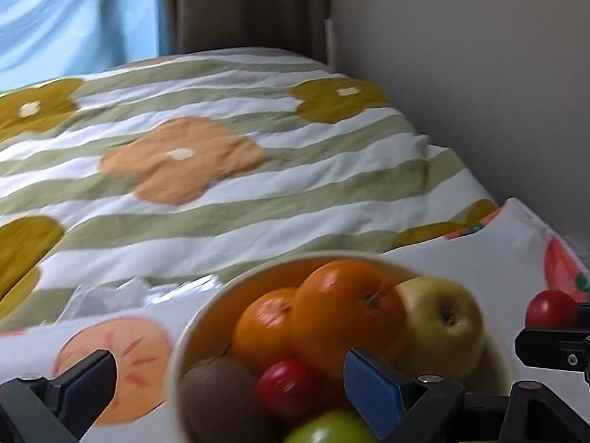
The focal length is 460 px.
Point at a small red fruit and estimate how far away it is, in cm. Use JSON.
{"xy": [287, 380], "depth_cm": 20.3}
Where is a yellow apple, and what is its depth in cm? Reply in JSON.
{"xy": [446, 322], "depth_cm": 22.0}
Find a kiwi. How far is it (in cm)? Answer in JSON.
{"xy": [225, 408], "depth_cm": 21.2}
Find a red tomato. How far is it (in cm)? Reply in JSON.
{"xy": [553, 308], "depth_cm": 17.7}
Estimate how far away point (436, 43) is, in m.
0.906
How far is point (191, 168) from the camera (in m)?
0.777
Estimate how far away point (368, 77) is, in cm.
120.7
